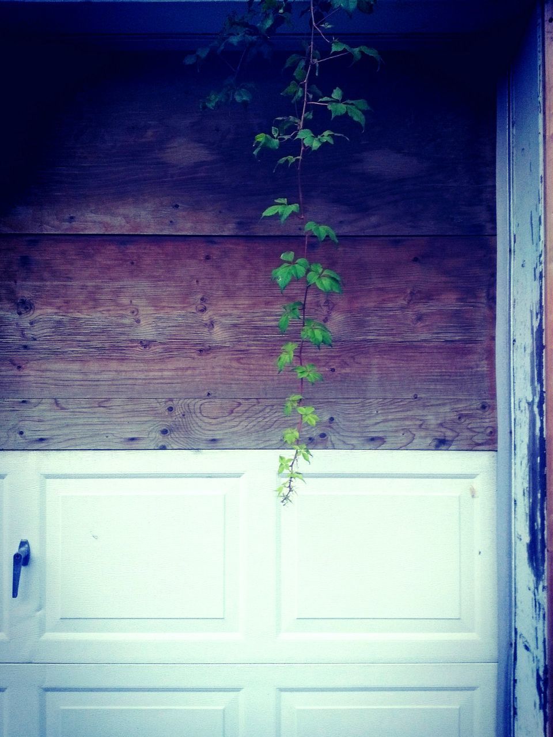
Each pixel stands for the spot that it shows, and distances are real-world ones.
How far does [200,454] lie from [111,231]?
29.5 inches

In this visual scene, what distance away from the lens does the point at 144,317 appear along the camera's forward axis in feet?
5.14

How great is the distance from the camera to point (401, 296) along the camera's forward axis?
61.8 inches

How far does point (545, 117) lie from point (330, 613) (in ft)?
5.07

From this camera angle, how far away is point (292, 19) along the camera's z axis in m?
1.42

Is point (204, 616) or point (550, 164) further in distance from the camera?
point (204, 616)

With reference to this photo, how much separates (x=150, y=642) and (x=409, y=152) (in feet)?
5.68

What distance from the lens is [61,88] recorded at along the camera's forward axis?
156cm

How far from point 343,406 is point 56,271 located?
0.99 meters

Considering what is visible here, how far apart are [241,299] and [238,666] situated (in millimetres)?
1148

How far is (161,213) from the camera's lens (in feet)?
5.14

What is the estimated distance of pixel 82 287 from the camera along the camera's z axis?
1567mm

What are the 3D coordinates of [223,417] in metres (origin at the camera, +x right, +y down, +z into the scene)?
(-0.16, 0.15, 1.57)

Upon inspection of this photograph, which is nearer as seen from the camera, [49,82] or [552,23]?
[552,23]

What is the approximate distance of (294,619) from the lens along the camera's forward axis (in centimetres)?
157

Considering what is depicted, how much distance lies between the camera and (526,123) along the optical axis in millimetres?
1435

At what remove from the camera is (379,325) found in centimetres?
157

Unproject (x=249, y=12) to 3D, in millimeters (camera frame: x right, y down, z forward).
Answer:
(-71, -944, 1332)

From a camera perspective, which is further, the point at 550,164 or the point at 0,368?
the point at 0,368

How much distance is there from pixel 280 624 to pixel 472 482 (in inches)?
29.5

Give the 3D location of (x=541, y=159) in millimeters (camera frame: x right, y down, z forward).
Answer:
(721, -570, 1368)
